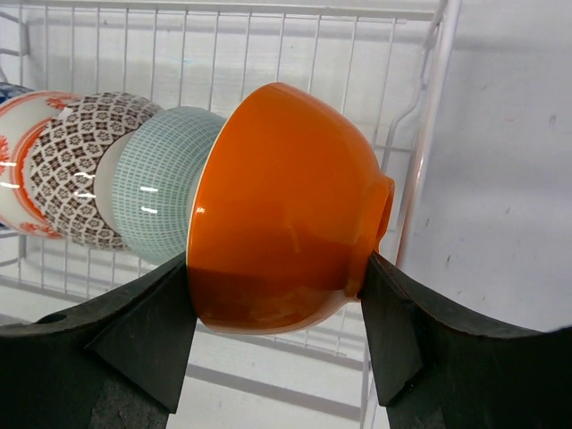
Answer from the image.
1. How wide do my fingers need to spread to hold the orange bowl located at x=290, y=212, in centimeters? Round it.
6cm, roughly.
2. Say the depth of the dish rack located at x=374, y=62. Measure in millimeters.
Approximately 286mm.
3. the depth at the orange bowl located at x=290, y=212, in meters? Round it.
0.11m, roughly.
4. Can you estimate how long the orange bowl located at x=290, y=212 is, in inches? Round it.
Probably 4in.
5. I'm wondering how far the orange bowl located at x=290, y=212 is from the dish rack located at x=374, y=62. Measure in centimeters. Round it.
Roughly 22cm in a straight line.
